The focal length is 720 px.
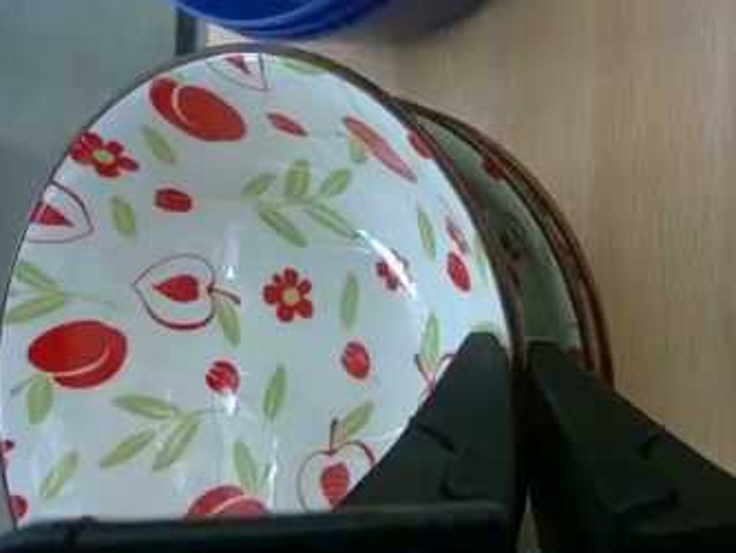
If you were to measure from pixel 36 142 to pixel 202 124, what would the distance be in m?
2.34

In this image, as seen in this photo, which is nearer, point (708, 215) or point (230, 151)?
point (230, 151)

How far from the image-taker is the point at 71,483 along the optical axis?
6.51 inches

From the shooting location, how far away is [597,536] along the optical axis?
0.07m

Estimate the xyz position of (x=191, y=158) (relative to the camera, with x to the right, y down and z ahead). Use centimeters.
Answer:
(-3.8, -2.6, 16.2)

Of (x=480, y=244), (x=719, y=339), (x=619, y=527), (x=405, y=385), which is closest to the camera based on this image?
(x=619, y=527)

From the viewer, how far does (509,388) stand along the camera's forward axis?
0.278 ft

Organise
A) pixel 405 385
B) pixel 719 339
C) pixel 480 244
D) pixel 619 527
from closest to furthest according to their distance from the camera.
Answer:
1. pixel 619 527
2. pixel 480 244
3. pixel 405 385
4. pixel 719 339

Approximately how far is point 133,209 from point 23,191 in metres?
2.34

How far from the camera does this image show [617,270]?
225 millimetres

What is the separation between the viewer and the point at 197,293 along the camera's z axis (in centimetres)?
17.6

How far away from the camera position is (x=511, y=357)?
9.9cm

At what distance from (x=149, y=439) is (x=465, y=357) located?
102 millimetres

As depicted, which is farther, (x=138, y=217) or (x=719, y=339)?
(x=719, y=339)

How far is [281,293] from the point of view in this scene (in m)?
0.17

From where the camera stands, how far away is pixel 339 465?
6.48 inches

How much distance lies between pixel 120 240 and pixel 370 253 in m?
0.06

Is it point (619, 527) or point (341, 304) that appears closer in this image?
point (619, 527)

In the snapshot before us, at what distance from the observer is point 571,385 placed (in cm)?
8.5

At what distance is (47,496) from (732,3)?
0.755 ft

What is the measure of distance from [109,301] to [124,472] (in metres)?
0.04

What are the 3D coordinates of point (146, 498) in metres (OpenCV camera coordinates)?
(-0.048, 0.049, 0.168)

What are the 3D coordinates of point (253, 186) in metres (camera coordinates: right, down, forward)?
(-0.025, -0.020, 0.165)
